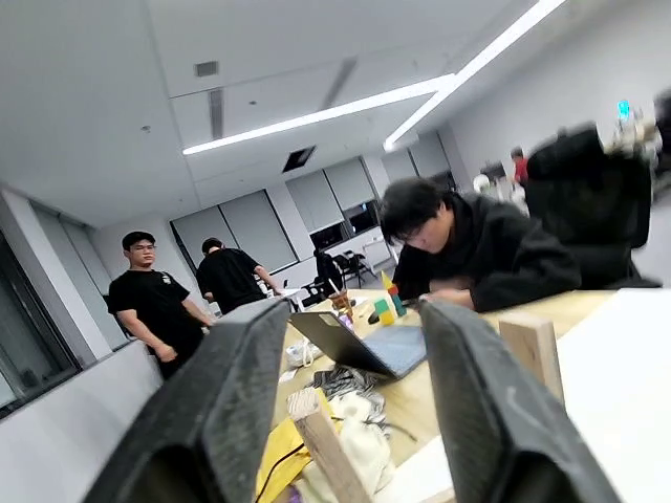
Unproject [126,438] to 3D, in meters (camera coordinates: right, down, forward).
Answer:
(-0.034, 0.025, 0.049)

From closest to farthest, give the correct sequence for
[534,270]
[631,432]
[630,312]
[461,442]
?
1. [461,442]
2. [631,432]
3. [630,312]
4. [534,270]

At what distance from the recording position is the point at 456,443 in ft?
0.241

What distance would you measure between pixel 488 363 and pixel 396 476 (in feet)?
1.445

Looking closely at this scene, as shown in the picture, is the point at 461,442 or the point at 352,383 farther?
the point at 352,383

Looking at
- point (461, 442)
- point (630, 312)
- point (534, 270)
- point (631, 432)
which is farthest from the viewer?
point (534, 270)

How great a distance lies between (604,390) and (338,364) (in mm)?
549

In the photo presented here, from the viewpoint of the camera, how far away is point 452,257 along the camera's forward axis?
90.4cm

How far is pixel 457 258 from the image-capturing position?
896 mm

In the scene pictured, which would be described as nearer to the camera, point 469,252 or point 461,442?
point 461,442

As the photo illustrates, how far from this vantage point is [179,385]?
0.193 ft

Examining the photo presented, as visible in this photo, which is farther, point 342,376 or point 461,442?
point 342,376

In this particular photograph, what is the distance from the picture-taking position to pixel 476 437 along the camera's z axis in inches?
2.49

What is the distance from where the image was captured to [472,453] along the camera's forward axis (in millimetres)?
66

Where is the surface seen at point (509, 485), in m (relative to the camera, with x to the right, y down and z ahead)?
(0.028, 0.036, 0.054)

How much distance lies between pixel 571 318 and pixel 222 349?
698 millimetres

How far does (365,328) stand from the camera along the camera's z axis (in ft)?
3.363

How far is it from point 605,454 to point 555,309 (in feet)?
1.210

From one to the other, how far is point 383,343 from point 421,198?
39.2 centimetres

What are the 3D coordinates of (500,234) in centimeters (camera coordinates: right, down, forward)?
(40.4, -10.8, 82.8)

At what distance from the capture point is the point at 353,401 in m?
0.484

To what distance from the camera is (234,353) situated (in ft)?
0.210

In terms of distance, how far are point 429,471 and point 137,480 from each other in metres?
0.453
